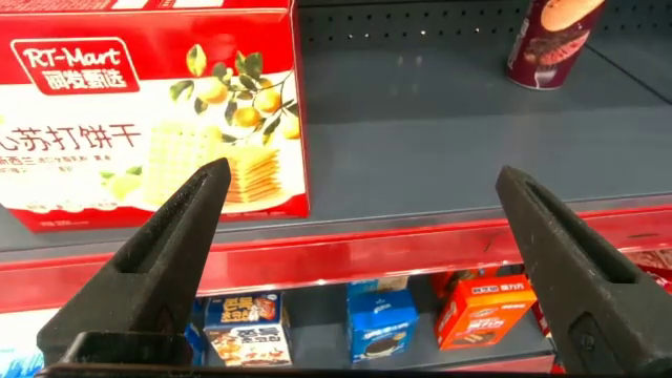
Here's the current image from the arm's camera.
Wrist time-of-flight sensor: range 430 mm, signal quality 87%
Need the closer of the surface at 150,194 and the can at 551,42 to the camera. Return JSON.
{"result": "surface at 150,194"}

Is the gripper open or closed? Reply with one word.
Open

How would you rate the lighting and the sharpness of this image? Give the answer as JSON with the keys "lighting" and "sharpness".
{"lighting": "bright", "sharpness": "slightly soft"}

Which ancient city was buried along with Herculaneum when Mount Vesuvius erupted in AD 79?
The city of Pompeii was buried by the eruption.

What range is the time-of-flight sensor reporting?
The time-of-flight sensor reports a range of 430 mm.

I want to know how far the can at 551,42 is from the red cracker box at 147,105. [millimeters] Return JSON.
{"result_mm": 383}

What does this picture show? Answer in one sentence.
Two dark gripper fingers reach toward store-style shelves holding packaged snacks, with more colourful packages on the level below.

